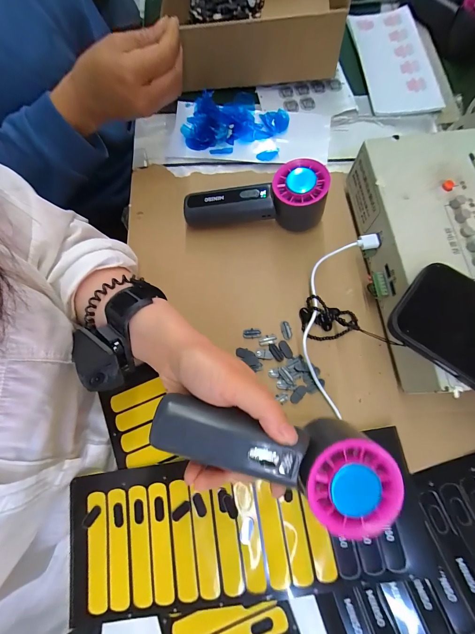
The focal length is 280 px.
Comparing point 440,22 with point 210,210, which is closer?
point 210,210

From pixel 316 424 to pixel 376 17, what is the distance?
645 millimetres

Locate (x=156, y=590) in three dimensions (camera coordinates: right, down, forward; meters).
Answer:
(-0.069, 0.232, 0.237)

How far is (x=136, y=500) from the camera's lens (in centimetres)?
25.7

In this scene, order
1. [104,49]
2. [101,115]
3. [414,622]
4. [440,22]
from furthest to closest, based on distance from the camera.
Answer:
[440,22] → [101,115] → [104,49] → [414,622]

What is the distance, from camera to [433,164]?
10.72 inches

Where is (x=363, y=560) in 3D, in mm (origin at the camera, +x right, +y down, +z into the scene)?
(106, 204, 235)

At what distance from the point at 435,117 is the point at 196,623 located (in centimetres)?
62.6

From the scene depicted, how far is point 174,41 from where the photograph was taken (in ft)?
0.922

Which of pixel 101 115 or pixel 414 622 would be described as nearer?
pixel 414 622

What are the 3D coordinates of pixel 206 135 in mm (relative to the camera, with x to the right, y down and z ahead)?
(-39, -229, 353)

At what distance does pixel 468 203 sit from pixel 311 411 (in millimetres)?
248

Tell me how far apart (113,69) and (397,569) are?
0.519 meters

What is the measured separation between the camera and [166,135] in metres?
0.379

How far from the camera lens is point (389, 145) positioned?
27.9cm

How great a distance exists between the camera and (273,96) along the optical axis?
0.403 m

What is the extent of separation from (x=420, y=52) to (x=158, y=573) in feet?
2.362

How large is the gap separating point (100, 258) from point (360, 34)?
1.713ft

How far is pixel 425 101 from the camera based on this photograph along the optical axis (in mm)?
380

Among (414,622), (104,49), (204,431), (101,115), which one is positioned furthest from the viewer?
(101,115)

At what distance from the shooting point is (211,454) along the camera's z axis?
0.606ft

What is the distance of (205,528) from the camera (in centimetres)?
24.7

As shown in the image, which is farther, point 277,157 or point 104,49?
point 277,157
